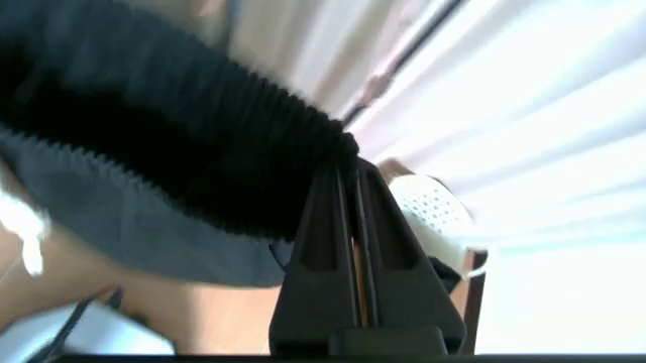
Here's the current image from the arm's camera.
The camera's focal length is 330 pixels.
How far from the camera would you say the point at column 591, row 276 is? Use a full sentence. The distance between the camera and the point at column 591, row 276 comes out to 1088mm.
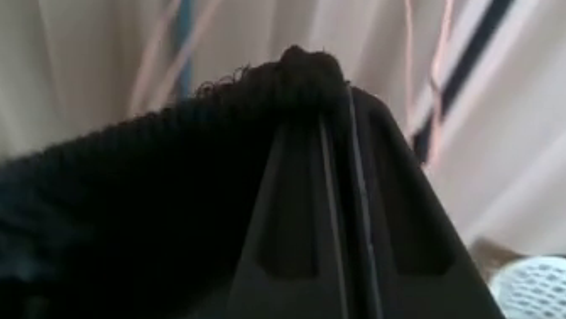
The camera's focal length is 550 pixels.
How far from the camera would you say the point at column 159, row 59 is? Use a full sentence. The distance between the camera and the point at column 159, row 59 comes out to 881mm.
